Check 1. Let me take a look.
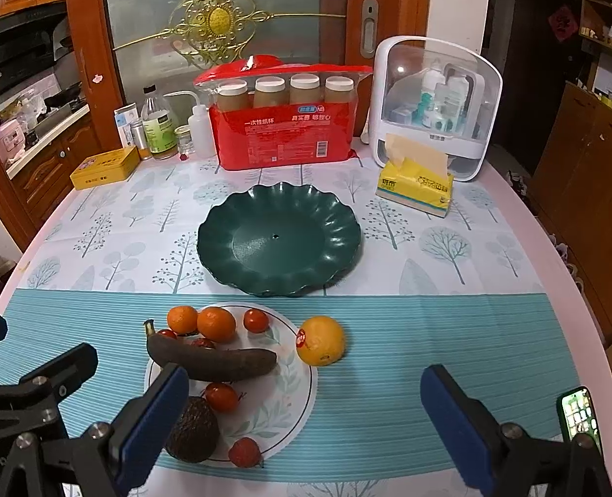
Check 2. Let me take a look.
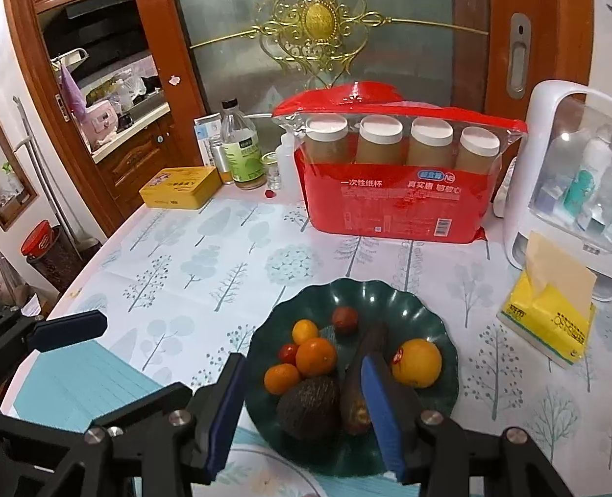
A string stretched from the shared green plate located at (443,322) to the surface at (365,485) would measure 22 centimetres.
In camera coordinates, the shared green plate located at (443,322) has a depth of 35 centimetres.
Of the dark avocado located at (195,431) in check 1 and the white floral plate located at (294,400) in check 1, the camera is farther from the white floral plate.
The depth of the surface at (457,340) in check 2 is 33 centimetres.
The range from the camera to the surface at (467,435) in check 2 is 7 centimetres.
